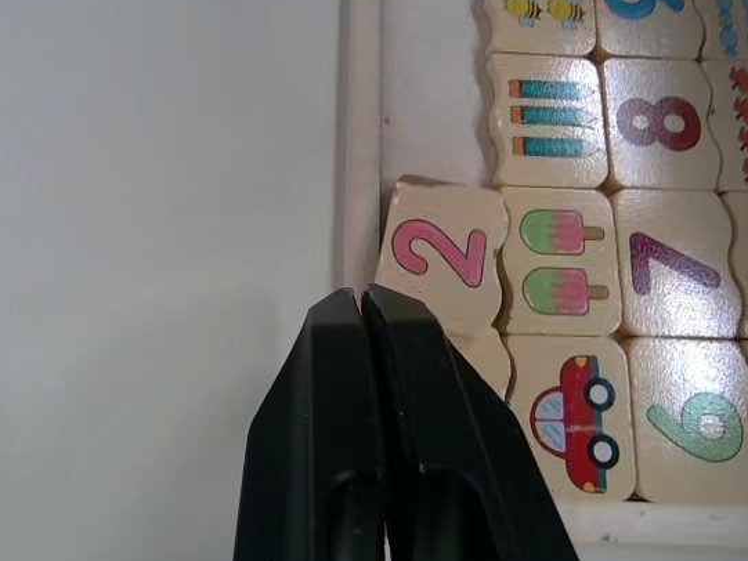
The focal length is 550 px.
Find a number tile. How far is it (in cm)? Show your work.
Pixel: (690, 386)
Opposite edges: (687, 340), (687, 502)
Size in the image = 502 - 340 = 162 px
Real size: about 3.4 cm
Distance from the camera = focal length * real size / size in the image = 550 * 3.4 / 162 = 11.5 cm
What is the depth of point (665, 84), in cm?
13.6
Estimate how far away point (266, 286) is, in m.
0.128
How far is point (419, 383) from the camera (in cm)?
7.0
